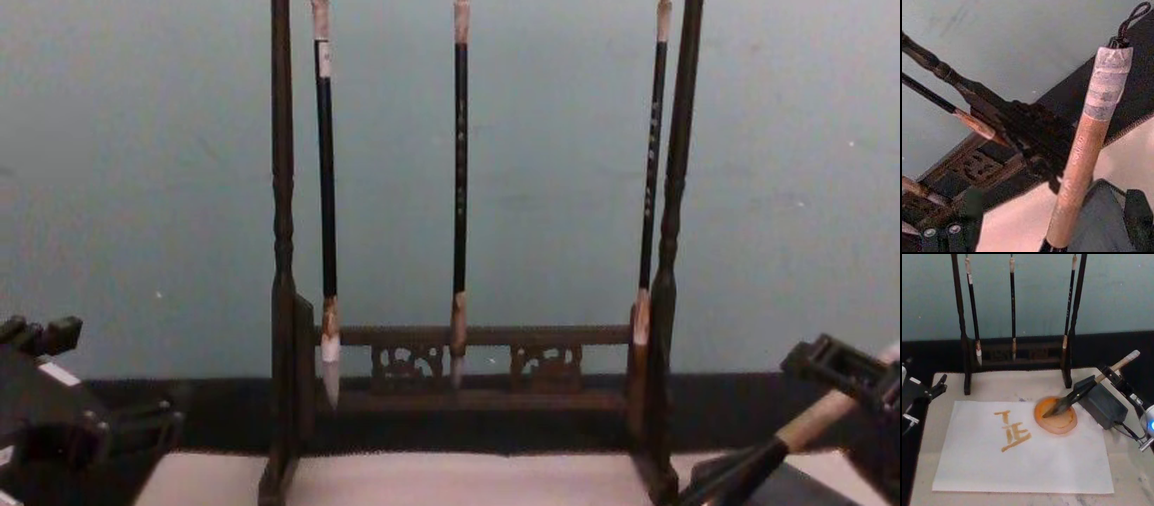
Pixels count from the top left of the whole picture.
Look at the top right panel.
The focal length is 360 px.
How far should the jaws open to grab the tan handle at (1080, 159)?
0.5 inches
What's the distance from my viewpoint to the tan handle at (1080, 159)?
6.6 inches
